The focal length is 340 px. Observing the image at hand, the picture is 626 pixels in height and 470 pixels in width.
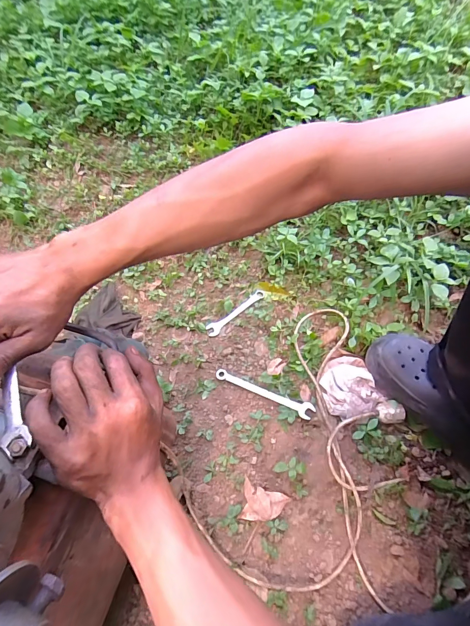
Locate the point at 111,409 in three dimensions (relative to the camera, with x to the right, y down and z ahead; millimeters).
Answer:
(-95, 74, 257)

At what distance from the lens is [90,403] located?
25.2 cm

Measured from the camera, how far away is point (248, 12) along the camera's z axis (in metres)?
1.050

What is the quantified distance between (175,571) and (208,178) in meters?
0.292

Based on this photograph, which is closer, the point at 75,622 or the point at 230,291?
the point at 75,622

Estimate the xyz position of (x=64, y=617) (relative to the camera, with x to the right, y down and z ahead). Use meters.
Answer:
(-0.153, 0.274, 0.301)

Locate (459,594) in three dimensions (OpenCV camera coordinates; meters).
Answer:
(0.315, 0.396, 0.471)

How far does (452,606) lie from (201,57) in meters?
1.303

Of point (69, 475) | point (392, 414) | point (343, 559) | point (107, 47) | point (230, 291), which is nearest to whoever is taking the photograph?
point (69, 475)

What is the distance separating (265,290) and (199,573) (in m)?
0.542

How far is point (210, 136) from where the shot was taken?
2.923 feet

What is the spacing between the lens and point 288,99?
85.8 cm

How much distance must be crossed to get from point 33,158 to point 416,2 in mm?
1195

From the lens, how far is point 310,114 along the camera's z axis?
839mm

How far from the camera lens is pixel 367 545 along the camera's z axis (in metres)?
0.508

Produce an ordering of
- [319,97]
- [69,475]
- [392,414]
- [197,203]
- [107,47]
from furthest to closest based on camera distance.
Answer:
[107,47]
[319,97]
[392,414]
[197,203]
[69,475]

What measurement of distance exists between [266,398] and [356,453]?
17.4 centimetres

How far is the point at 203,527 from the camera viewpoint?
1.696 ft

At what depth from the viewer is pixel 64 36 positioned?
3.471 feet

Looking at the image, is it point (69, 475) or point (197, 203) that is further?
point (197, 203)

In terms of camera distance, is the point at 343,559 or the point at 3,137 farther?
the point at 3,137

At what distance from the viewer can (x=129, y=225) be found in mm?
291

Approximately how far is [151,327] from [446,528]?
601mm
